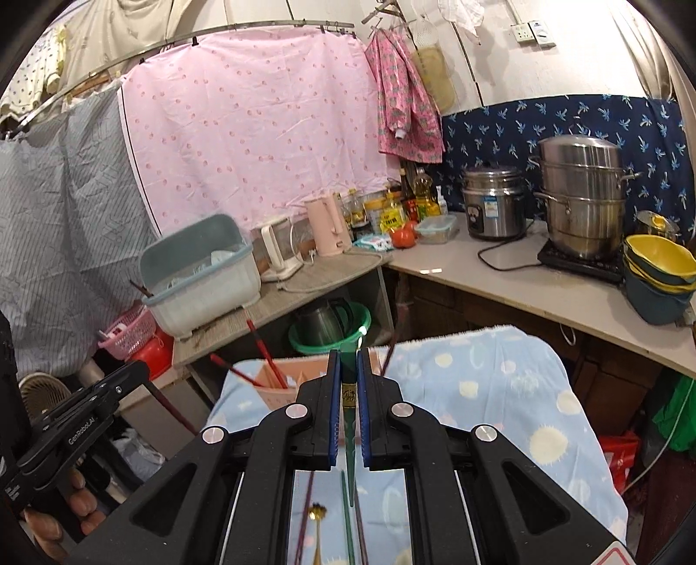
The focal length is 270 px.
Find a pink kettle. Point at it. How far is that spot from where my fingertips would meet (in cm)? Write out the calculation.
Where the fingertips would meet: at (352, 366), depth ≈ 12.9 cm
Pink kettle: at (327, 222), depth ≈ 102.8 cm
Forward = object depth - fingertip depth = 102.8 - 12.9 = 89.9 cm
Right of the fingertips ≈ -8.9 cm
Down from the fingertips ≈ -30.8 cm
Total distance = sqrt(forward^2 + right^2 + down^2) = sqrt(89.9^2 + (-8.9)^2 + (-30.8)^2) = 95.4 cm
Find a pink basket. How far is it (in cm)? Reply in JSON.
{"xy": [138, 320], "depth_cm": 71.4}
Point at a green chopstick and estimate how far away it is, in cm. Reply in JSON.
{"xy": [346, 513], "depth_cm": 28.0}
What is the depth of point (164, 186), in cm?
78.4
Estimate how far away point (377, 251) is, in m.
1.013
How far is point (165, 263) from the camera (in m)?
0.815
